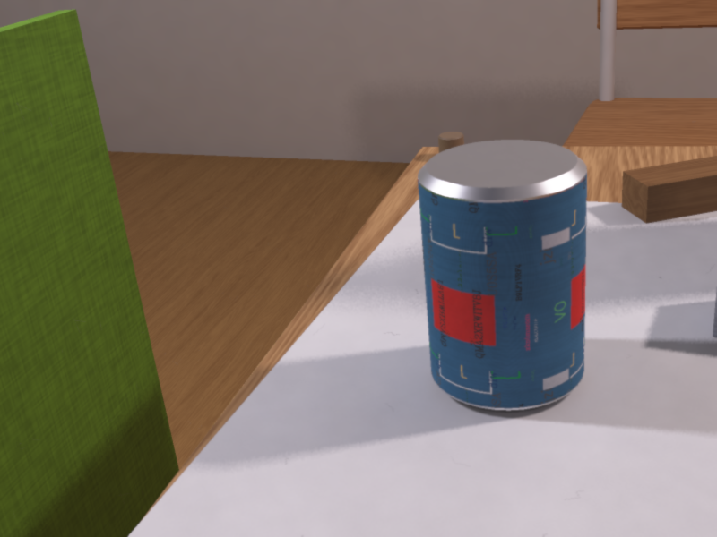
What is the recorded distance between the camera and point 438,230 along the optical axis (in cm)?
37.7

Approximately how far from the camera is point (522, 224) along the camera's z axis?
0.359 metres

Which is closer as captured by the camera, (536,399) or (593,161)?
(536,399)

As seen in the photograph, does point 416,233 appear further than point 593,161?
No

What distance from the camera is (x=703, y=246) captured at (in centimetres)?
54.3

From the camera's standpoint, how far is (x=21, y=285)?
0.790 metres

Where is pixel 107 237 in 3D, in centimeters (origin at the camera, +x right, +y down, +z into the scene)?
(-26.3, -3.2, 91.6)

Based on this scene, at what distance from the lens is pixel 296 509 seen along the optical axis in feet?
1.165

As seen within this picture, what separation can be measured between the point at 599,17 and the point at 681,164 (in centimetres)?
109.7

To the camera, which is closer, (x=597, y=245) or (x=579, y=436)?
(x=579, y=436)

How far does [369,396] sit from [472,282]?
87 millimetres

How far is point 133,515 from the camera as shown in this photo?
987mm

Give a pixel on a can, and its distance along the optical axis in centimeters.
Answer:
[505,272], 36.8 centimeters

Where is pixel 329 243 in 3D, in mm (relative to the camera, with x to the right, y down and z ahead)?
(-78, -66, 2336)

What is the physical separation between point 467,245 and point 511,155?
5.3cm

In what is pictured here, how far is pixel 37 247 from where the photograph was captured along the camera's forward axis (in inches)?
31.86

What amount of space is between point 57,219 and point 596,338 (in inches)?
22.34

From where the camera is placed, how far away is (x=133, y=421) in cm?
97.7
